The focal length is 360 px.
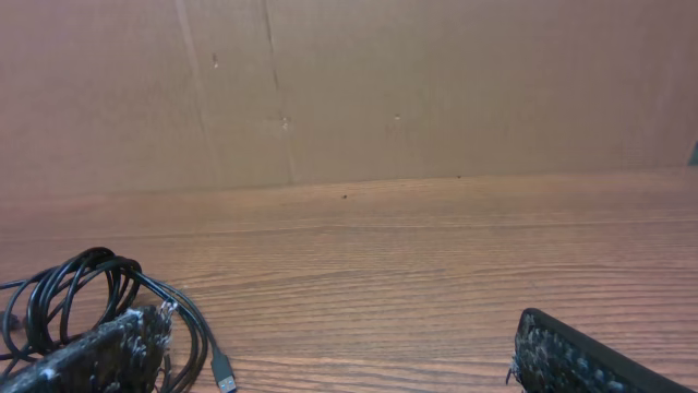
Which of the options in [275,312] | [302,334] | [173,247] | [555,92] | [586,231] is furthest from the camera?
[555,92]

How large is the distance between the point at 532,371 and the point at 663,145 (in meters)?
0.675

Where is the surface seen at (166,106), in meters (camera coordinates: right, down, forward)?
(-0.313, -0.154, 0.614)

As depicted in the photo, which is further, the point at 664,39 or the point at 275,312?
the point at 664,39

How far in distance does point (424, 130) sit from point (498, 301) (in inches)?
12.79

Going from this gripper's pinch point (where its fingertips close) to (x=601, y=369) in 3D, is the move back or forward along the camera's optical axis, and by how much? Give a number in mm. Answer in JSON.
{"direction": "back", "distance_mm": 29}

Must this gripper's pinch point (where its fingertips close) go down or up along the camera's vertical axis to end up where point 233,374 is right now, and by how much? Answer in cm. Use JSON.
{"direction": "down", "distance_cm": 11.7}

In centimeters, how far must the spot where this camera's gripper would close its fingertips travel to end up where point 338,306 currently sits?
27.6

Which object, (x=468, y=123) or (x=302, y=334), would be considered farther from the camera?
(x=468, y=123)

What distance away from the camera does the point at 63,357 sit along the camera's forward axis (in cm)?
6.3

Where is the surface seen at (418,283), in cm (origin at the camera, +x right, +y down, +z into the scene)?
(7.7, 9.5, 37.9)

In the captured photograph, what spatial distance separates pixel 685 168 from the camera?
560 millimetres

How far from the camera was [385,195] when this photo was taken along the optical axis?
578mm

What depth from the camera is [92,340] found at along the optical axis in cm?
6.9

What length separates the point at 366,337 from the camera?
1.046 ft

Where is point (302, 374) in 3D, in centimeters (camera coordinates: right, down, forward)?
(-3.6, 14.9, 29.1)

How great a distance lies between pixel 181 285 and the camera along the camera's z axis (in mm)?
415

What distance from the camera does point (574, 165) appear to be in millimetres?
590

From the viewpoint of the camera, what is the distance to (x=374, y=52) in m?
0.546

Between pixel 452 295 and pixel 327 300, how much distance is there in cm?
12.7

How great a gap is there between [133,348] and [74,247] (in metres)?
0.574

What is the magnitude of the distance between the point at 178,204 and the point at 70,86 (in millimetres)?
278

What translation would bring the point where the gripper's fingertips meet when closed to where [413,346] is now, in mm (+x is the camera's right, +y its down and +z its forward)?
(59, 96, 211)

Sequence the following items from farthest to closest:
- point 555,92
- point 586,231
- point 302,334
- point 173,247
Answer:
1. point 555,92
2. point 173,247
3. point 586,231
4. point 302,334

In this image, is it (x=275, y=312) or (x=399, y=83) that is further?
(x=399, y=83)

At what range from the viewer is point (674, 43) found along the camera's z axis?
19.78 inches

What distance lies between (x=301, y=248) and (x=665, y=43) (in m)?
0.591
